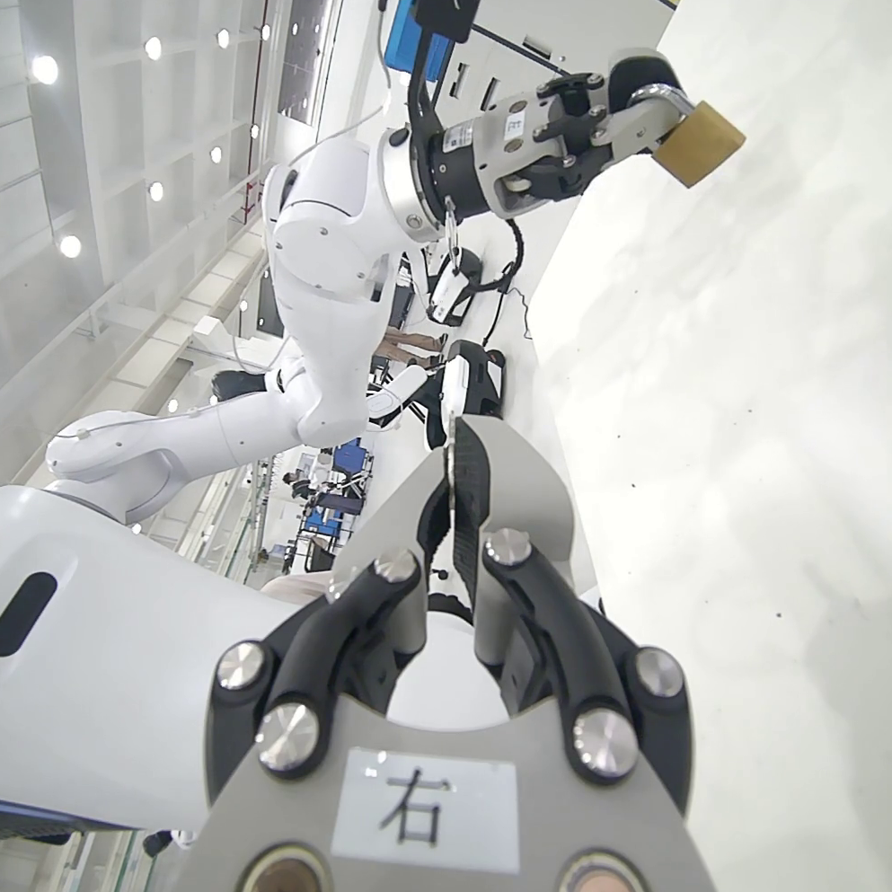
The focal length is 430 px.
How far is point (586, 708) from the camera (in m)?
0.070
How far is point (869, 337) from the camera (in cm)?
20.8
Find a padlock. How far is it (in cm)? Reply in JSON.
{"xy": [703, 140], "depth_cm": 25.1}
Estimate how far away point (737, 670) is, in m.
0.234
